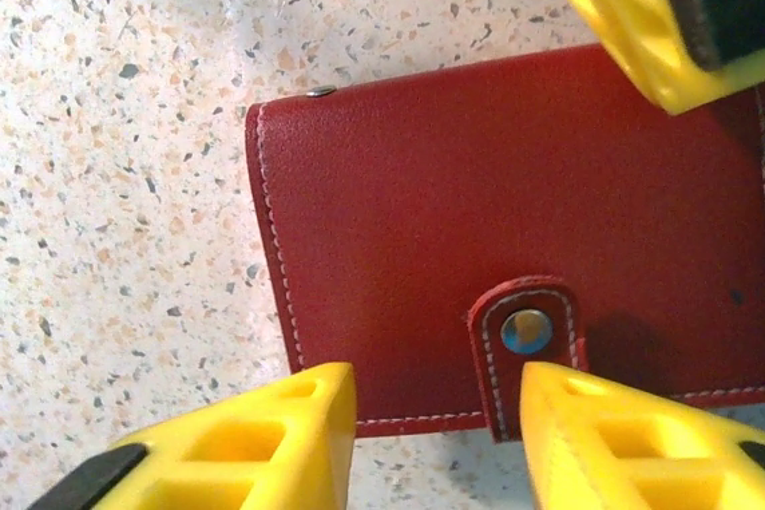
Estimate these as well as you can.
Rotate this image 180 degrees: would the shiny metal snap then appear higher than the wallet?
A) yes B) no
A) yes

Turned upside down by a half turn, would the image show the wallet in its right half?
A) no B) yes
A) no

